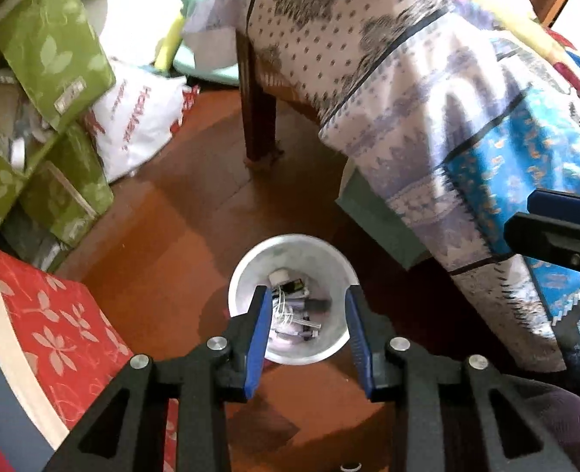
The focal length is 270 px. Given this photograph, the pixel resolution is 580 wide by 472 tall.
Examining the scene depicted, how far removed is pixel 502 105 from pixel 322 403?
22.67 inches

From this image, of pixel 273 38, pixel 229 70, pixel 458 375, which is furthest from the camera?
pixel 229 70

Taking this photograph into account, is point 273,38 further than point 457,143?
Yes

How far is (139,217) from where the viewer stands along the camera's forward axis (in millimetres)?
582

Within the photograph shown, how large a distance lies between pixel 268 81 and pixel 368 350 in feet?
1.189

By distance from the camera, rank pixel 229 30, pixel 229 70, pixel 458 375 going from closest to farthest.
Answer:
pixel 458 375 → pixel 229 30 → pixel 229 70

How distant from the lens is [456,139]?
192mm

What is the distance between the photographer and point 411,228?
0.915 feet

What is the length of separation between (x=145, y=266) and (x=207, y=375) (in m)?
0.573

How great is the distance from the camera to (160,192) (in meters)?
0.607

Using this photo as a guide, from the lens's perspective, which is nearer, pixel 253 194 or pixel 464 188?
pixel 464 188

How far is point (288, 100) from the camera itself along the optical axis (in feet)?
1.085

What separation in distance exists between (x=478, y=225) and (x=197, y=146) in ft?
2.190

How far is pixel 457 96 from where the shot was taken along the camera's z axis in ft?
0.570

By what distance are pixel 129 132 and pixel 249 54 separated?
39.6cm

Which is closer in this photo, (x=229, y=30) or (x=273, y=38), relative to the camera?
(x=273, y=38)

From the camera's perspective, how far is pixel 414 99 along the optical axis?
0.186 m

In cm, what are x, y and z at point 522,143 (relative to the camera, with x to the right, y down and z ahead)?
(21.9, -8.7, 16.7)

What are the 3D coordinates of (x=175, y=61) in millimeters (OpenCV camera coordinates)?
(-367, -530, 630)

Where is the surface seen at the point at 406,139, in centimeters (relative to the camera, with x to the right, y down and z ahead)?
(10.5, -8.7, 21.2)

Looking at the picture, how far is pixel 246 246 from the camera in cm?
57.7

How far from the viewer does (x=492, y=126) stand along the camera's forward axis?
17.4 centimetres

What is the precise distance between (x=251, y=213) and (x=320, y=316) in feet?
0.905
